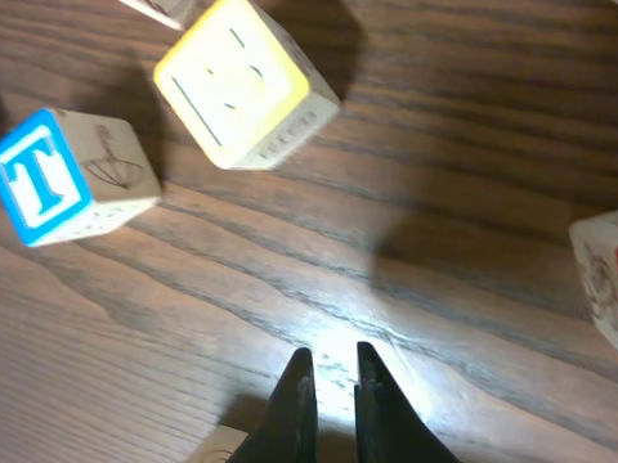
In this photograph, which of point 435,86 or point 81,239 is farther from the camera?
point 81,239

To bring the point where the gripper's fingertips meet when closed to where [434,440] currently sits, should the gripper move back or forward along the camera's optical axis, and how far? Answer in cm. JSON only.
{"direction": "back", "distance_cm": 3.8}

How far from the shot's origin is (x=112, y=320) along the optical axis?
0.511 ft

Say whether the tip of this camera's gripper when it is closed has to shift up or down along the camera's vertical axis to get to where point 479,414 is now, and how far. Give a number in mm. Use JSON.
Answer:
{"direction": "down", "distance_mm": 18}

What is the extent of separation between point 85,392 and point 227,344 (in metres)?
0.069

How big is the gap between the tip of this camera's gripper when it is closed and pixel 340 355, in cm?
3.5

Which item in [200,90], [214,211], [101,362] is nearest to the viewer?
[200,90]

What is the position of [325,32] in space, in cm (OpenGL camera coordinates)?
(0.5, 5.6, -11.8)

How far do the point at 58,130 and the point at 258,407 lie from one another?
103 mm

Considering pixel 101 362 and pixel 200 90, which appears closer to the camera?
pixel 200 90

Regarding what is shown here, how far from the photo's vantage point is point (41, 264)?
0.163 m

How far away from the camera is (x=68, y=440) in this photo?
0.562ft

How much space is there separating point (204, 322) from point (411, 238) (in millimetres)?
75

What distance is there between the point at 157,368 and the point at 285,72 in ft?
0.377

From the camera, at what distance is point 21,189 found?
0.121 meters

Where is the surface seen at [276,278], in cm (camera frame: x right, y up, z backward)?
(-1.0, -1.5, -13.2)

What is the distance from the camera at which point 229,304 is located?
5.47 inches

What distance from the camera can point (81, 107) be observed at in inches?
5.82

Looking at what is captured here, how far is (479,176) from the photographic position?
109 mm

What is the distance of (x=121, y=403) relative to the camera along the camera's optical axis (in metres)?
0.160

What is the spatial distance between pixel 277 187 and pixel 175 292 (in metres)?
0.053

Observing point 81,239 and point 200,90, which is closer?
point 200,90

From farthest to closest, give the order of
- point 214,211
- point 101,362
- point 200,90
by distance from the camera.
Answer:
point 101,362
point 214,211
point 200,90

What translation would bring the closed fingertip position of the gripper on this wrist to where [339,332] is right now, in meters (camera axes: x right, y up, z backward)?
(0.006, 0.003, -0.033)

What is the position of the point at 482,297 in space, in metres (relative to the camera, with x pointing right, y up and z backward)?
(0.048, -0.018, -0.113)

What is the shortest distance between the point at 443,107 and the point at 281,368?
0.093m

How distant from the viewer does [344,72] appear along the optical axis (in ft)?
0.385
